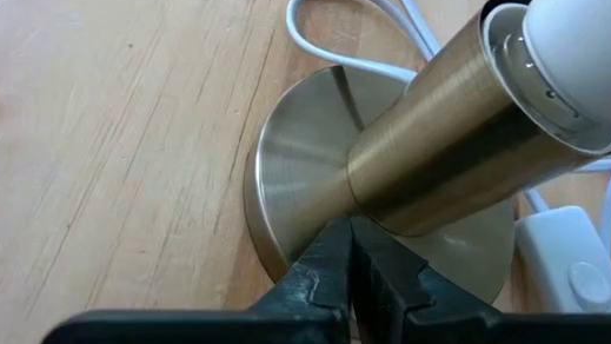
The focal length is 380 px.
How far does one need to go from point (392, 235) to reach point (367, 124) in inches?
1.49

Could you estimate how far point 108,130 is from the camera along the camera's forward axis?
0.383ft

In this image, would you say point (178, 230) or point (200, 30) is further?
point (200, 30)

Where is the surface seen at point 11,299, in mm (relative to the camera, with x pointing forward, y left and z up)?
(94, 71, -31)

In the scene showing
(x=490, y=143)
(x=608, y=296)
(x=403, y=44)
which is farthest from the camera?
(x=403, y=44)

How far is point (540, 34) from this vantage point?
70mm

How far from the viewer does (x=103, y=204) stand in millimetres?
108

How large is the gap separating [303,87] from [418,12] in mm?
101

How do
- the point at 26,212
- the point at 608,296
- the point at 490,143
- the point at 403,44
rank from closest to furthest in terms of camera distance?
the point at 490,143, the point at 26,212, the point at 608,296, the point at 403,44

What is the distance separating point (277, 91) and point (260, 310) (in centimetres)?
9.9

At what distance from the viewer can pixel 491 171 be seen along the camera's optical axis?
0.08 meters

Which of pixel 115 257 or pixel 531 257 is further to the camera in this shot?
pixel 531 257

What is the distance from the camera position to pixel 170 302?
0.10m

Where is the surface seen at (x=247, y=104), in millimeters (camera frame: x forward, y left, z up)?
(137, 21, 24)

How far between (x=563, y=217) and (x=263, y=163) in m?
0.12

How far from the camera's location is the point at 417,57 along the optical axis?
0.587 ft

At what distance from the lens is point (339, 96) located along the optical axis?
129mm

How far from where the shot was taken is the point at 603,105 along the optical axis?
69 mm

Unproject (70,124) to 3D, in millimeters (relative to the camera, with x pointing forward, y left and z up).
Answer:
(114, 70, 14)

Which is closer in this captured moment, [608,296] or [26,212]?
[26,212]

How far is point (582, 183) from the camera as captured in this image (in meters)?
0.18

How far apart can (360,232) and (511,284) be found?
0.09 m

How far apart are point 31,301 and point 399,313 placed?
9.0cm
